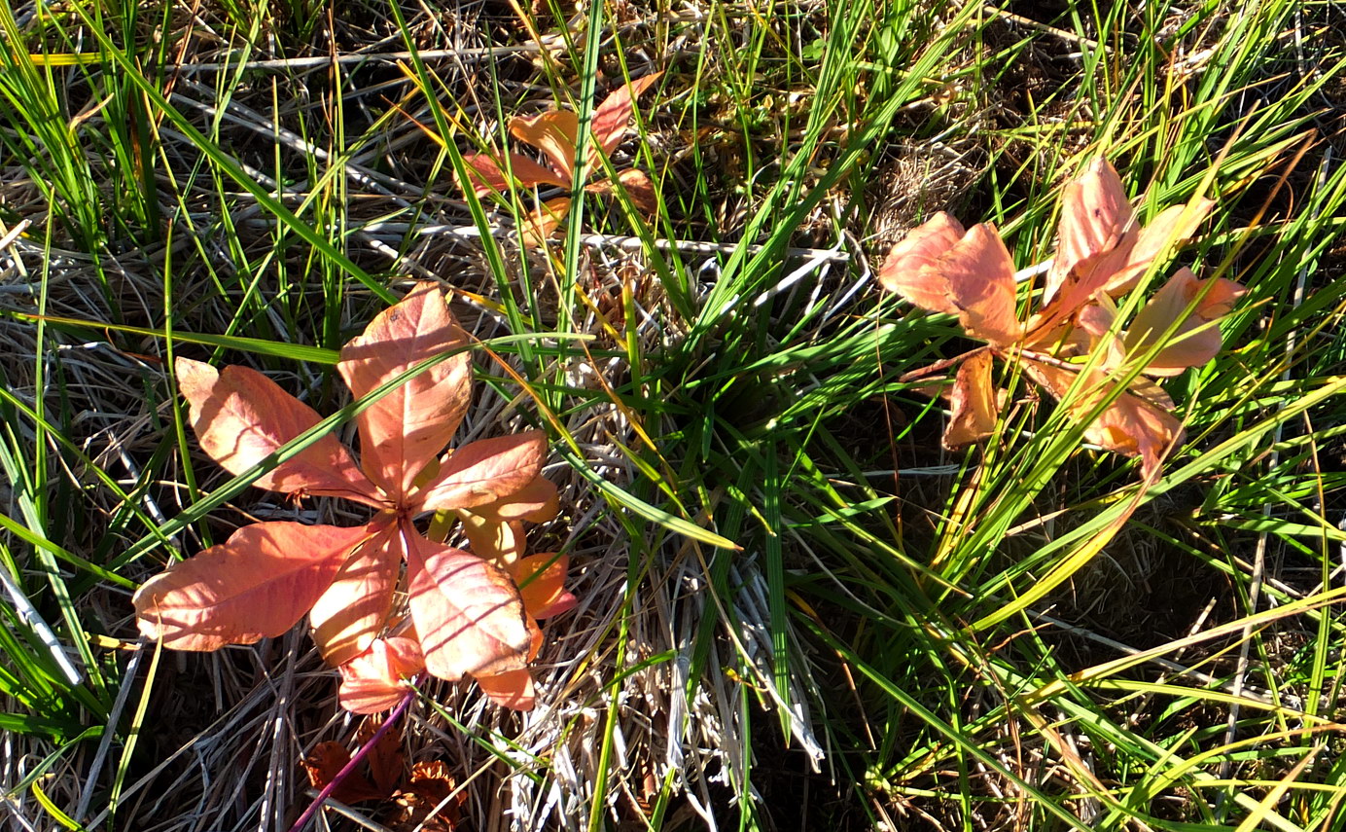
the depth at the plant rosette located at (373, 554)? Use cm. Round it. Tell me briefly. Answer: Looks like 36 cm.
the depth at the sunlit leaf located at (244, 585)? Use cm. Round it. Tell me briefly. Answer: Looks like 34 cm.
the depth at the point at (870, 245)? Use cm. Round it. Tell me briefly. Answer: Looks like 49 cm.
the depth at the point at (191, 11)? Use cm. Round it. Tell me briefly. Answer: Looks like 49 cm.
the depth at the point at (372, 580)? Use cm. Round it. Tell me briefly. Answer: Looks like 36 cm.
the depth at the point at (357, 92)? Use cm. Round it. Tell me briefly. Answer: Looks like 49 cm.
So how far is the plant rosette located at (373, 554) from the sunlit leaf located at (244, 585)? Use cm. Round it. Tell me briefly. Answer: About 4 cm apart.
